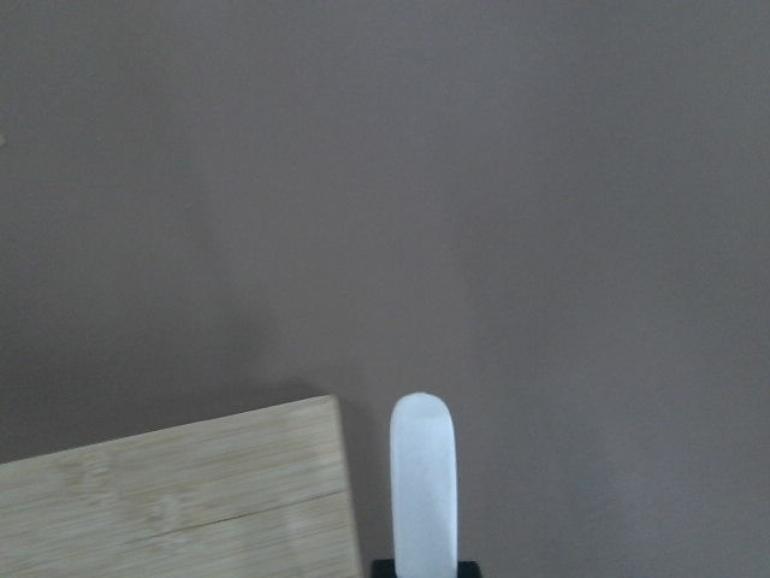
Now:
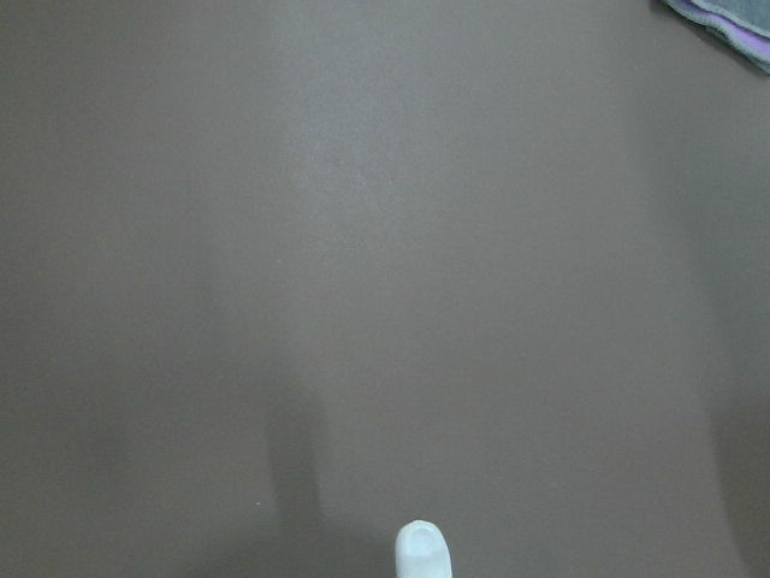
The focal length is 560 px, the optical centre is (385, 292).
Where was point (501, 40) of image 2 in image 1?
out of view
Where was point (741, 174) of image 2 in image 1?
out of view
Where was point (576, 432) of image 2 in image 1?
out of view
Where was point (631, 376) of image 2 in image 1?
out of view
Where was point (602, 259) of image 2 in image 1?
out of view
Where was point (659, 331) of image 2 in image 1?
out of view
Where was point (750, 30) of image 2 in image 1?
out of view
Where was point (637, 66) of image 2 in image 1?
out of view
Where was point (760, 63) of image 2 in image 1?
out of view
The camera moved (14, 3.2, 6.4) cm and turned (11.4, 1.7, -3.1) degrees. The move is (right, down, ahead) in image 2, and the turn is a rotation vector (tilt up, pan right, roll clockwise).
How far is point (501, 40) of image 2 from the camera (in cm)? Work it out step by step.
In image 1: out of view, so can't triangulate
Depth by eye ≈ 32.7 cm
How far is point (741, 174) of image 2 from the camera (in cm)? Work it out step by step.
In image 1: out of view, so can't triangulate
Depth by eye ≈ 36.0 cm
